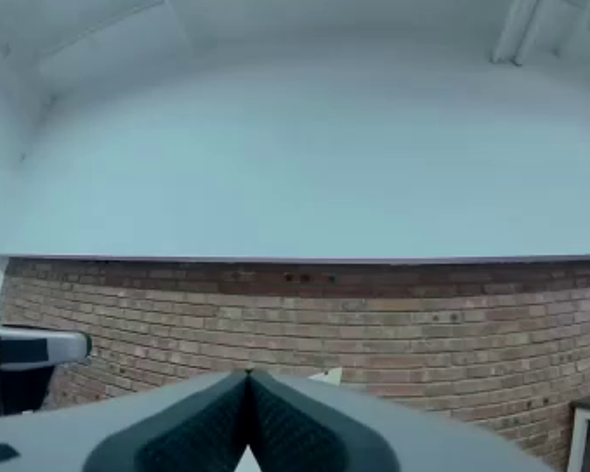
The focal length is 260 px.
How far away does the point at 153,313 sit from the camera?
1.172m

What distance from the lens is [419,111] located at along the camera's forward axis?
130.9cm

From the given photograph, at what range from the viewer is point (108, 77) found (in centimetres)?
182.9

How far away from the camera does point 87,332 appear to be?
3.771 ft

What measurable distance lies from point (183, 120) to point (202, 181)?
1.707 feet

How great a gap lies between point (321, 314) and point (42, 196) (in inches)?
82.19

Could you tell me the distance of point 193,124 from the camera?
1421mm

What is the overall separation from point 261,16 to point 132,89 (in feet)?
3.720

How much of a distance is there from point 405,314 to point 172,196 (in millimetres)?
1239

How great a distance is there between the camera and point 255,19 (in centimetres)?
160.1

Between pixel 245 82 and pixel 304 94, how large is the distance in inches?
16.09

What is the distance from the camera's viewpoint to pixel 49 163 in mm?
1510

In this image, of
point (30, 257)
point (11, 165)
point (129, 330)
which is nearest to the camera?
point (129, 330)

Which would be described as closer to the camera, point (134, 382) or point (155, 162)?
point (134, 382)

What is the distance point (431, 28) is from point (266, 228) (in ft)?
6.447

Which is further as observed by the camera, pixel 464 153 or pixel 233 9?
pixel 233 9

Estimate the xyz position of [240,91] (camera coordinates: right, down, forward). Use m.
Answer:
(-0.315, -0.904, 1.485)

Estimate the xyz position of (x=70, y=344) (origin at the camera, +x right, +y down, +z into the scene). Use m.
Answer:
(-0.178, 0.089, 0.154)

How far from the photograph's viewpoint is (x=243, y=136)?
1.340 meters

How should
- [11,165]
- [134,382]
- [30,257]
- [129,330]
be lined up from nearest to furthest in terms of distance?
[134,382] → [129,330] → [30,257] → [11,165]

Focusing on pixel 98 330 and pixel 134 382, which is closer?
pixel 134 382

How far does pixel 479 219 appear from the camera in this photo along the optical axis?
3.513 ft

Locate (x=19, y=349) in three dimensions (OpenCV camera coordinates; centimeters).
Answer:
(-20.5, 8.8, 12.3)
